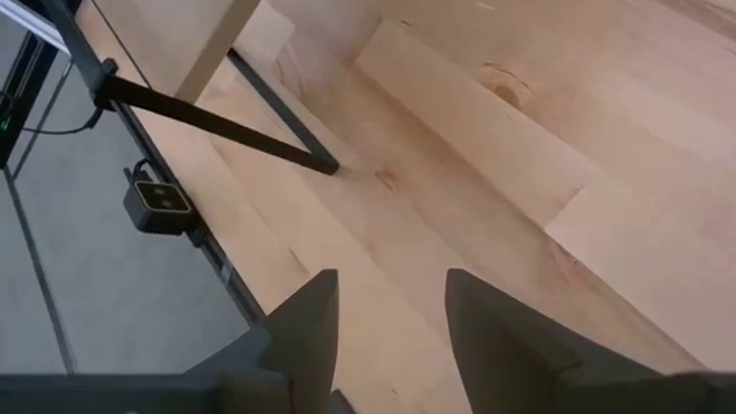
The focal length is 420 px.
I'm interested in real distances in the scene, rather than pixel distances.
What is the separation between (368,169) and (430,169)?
0.162 feet

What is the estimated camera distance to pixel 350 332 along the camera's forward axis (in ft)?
0.982

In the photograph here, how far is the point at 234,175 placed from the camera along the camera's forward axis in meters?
0.386

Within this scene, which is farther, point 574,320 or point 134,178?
point 134,178

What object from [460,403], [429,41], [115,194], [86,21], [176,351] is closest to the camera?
[460,403]

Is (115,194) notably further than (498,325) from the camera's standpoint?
Yes

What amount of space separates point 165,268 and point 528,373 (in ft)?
6.450

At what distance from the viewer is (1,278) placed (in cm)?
269.6

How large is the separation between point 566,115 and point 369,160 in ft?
0.439

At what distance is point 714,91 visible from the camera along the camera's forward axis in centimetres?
21.1

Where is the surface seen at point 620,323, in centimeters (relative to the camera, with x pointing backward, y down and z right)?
(-21.7, 6.0, 13.1)

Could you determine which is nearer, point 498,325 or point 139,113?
point 498,325

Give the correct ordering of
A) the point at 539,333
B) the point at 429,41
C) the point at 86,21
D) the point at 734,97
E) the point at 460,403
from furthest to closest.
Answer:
1. the point at 86,21
2. the point at 429,41
3. the point at 460,403
4. the point at 734,97
5. the point at 539,333

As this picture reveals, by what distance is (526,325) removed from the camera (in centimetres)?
7.4

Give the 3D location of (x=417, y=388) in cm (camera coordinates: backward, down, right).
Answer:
(-26.8, 11.7, 3.2)

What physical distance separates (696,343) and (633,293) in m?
0.033

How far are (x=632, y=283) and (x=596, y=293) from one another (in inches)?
0.70

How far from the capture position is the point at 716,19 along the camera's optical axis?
21.5 cm

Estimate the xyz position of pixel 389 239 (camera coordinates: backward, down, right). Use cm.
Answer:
(-29.4, 2.3, 1.5)

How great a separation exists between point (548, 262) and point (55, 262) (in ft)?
9.321

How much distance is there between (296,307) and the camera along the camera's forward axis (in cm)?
8.0

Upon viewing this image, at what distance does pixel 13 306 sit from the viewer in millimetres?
2551

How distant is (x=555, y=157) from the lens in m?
0.246
